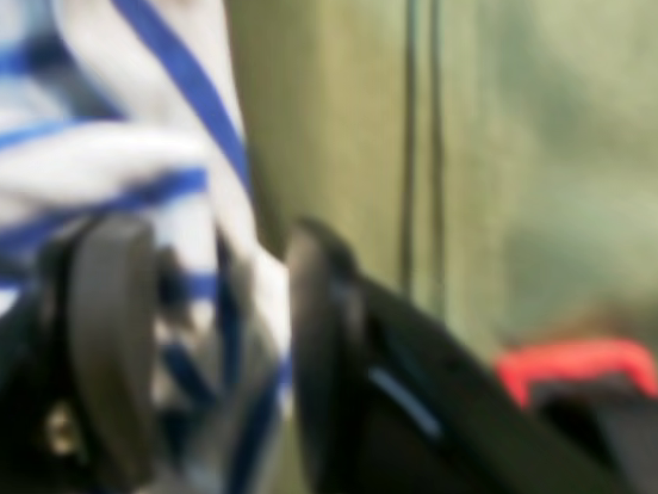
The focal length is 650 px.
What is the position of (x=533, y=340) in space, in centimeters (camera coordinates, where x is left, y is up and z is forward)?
(-4.3, -2.1, 15.0)

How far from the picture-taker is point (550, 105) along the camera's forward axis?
0.544ft

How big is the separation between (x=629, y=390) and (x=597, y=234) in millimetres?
37

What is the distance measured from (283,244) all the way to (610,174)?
0.248 ft

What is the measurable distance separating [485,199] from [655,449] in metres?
0.062

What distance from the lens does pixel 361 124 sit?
0.160 meters

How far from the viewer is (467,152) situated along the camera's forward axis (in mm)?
160

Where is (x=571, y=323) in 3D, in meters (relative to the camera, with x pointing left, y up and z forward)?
(-0.051, -0.017, 0.152)

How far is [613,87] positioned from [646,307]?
0.052 m

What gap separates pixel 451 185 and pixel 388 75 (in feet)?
0.100

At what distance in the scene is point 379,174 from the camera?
157 millimetres

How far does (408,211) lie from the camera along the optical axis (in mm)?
155

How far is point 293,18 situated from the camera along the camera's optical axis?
166 millimetres

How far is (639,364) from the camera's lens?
0.146 m

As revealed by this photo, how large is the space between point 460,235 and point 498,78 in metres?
0.040

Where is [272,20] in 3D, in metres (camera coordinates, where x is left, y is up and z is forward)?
(0.015, 0.054, 0.165)

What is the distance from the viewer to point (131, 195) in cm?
11.4

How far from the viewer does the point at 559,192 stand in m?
0.160
